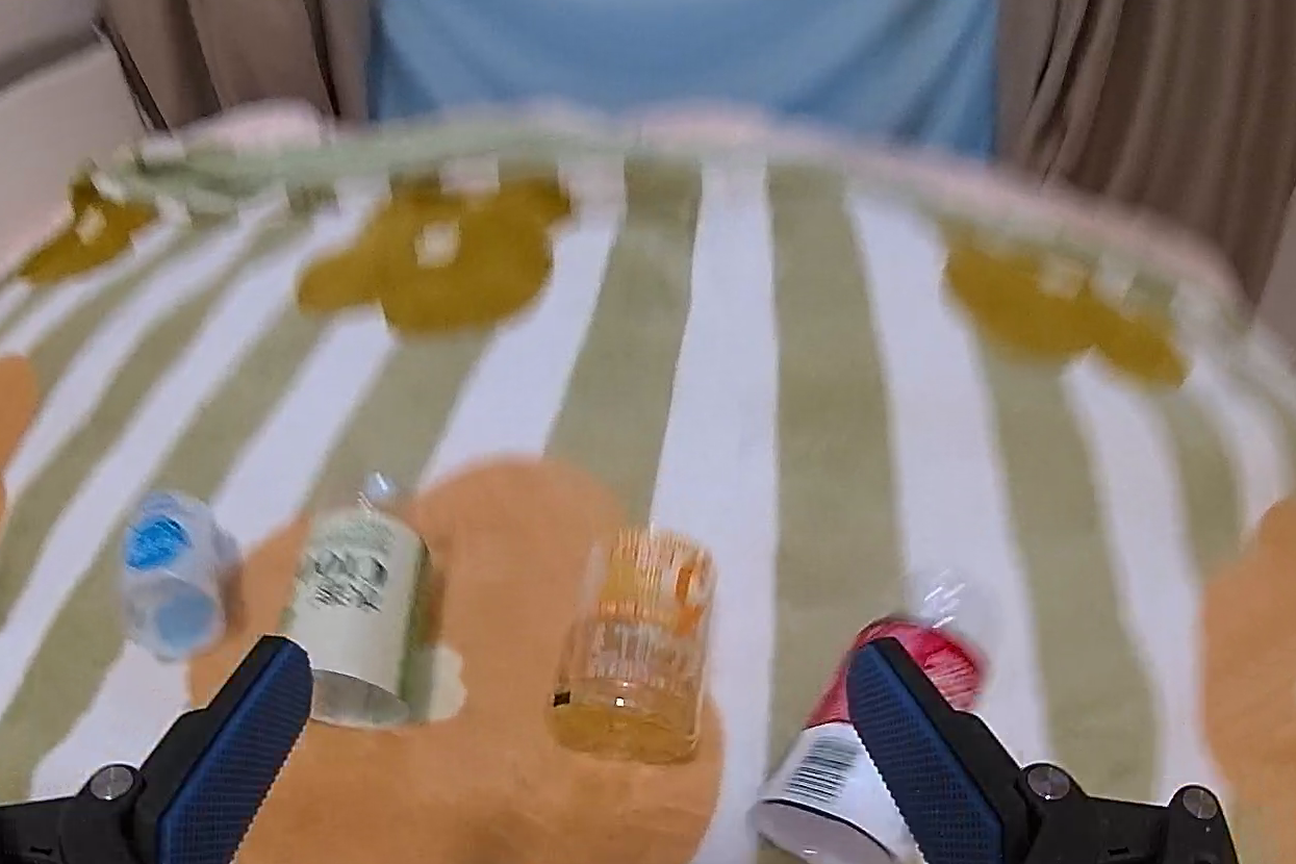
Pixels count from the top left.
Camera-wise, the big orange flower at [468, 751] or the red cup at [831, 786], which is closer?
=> The closer one is the red cup.
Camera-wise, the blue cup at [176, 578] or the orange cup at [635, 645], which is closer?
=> The closer one is the orange cup.
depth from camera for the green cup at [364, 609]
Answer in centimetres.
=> The green cup at [364, 609] sits about 25.4 cm away.
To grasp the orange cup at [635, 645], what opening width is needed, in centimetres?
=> Close to 5.4 cm.
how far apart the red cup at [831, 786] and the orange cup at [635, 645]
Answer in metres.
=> It's about 0.088 m.
